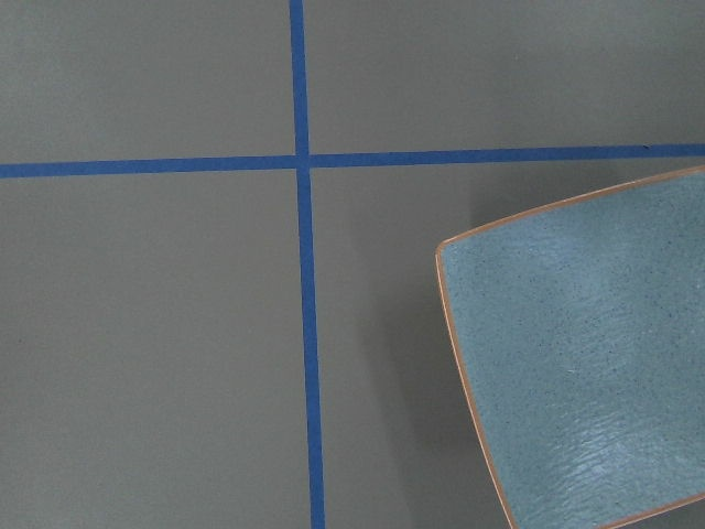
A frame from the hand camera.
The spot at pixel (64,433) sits 0.371 metres from the camera.
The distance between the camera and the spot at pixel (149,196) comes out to 0.381 metres.
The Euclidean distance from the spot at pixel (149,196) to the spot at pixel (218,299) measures 0.092 metres.
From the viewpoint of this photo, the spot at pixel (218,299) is 0.381 metres away.
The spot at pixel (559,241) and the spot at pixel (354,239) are 0.144 metres apart.
